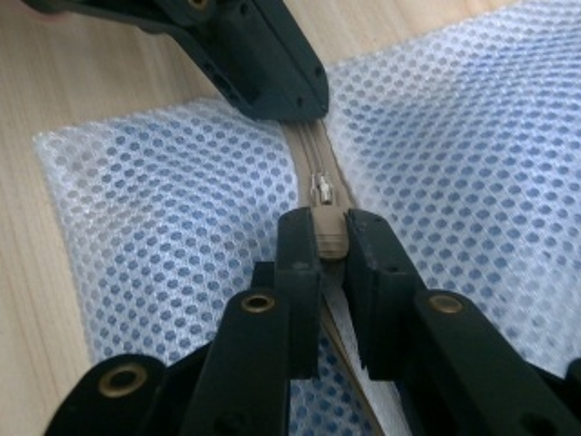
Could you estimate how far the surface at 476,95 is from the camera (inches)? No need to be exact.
Maybe 5 inches.
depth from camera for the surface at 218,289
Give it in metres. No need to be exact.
Around 0.10 metres.
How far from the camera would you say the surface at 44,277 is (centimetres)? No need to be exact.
Maybe 12 centimetres.
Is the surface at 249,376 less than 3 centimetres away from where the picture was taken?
No.
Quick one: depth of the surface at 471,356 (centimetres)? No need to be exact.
The depth is 5 centimetres.
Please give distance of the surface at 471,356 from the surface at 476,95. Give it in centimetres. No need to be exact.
Somewhere around 10 centimetres.
